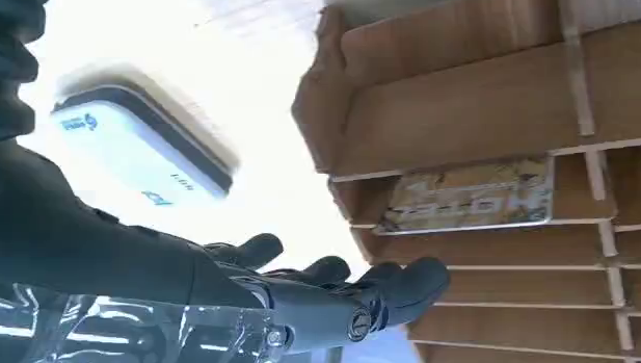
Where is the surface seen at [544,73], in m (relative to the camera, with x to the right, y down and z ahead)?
(0.084, -0.041, 0.163)

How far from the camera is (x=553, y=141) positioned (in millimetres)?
145

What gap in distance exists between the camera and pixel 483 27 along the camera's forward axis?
0.577 ft

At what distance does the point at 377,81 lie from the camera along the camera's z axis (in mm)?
210

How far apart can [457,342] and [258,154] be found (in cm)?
20.1

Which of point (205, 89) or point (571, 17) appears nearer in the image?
point (571, 17)

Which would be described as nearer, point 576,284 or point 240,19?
point 576,284

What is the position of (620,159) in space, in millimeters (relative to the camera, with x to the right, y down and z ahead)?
(114, -8, 164)

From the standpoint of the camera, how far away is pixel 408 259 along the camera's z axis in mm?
206

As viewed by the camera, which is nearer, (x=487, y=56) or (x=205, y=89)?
(x=487, y=56)

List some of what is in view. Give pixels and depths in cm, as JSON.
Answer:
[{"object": "rack", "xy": [478, 106], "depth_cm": 17.0}, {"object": "sensor", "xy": [140, 152], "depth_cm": 32.6}]

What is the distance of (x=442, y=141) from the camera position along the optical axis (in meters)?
0.170

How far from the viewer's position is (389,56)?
0.200 metres

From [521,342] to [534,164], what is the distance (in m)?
0.103

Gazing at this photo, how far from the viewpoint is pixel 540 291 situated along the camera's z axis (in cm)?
19.1

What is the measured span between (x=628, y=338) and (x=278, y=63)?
214 millimetres

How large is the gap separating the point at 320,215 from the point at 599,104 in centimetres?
30.0

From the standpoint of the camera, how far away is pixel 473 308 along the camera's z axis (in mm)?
228
